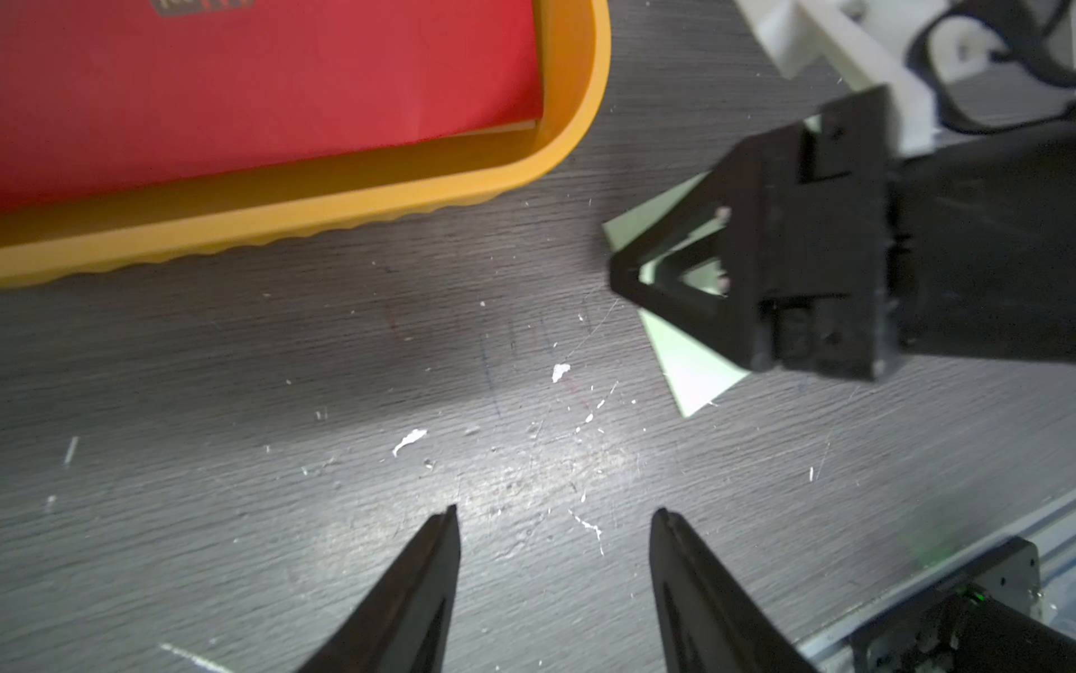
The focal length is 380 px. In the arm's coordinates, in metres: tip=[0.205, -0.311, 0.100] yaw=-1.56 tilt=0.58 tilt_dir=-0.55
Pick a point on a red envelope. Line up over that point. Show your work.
Red envelope: at (147, 92)
Going straight down, the gripper lands at: (484, 443)
Error right in the picture ≈ -0.124 m
Error up in the picture ≈ 0.131 m
Picture right, in the arm's axes = (cos(yaw), sin(yaw)) = (cos(-1.56), sin(-1.56)) = (0.011, -1.000)
Picture up, in the arm's axes = (-sin(yaw), cos(yaw)) = (1.000, 0.011)
Move = error right * picture right + error up * picture up = -0.124 * (0.011, -1.000) + 0.131 * (1.000, 0.011) = (0.130, 0.125) m
Goal = tip + move = (0.205, -0.311) + (0.130, 0.125) = (0.335, -0.186) m
Length of the move = sqrt(0.130^2 + 0.125^2) = 0.180 m
Already lined up (within 0.02 m)? 0.180 >= 0.02, so no
